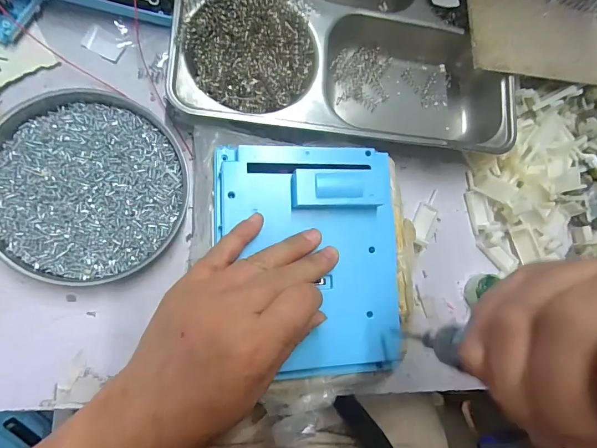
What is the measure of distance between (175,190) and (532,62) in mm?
322

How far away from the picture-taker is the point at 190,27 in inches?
10.29

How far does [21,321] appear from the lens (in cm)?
25.5

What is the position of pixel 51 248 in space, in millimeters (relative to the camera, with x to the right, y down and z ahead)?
(-173, 17, 252)

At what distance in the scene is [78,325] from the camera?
263mm

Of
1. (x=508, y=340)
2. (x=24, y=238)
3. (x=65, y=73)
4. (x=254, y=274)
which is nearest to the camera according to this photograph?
(x=508, y=340)

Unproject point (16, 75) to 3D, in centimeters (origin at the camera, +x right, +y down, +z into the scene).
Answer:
(-21.0, -11.1, 26.8)

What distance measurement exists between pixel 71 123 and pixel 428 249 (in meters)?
0.308

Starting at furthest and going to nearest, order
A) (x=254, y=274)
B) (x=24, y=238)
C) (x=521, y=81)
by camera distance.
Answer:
1. (x=521, y=81)
2. (x=24, y=238)
3. (x=254, y=274)

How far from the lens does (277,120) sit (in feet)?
0.906

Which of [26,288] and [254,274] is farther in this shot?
[26,288]

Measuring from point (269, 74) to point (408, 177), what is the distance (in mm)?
154

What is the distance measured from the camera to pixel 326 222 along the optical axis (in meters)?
0.251

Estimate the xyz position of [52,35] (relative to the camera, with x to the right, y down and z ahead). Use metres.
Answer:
(-0.190, -0.145, 0.277)

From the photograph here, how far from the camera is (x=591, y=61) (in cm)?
33.4

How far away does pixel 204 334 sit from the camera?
6.95 inches

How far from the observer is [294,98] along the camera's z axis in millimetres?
278

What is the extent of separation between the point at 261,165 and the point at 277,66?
0.288 feet

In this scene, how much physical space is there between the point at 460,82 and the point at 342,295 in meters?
0.240

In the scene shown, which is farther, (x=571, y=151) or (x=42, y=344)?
(x=571, y=151)

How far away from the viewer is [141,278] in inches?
10.82

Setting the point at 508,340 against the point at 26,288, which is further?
the point at 26,288

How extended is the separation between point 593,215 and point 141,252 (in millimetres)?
402
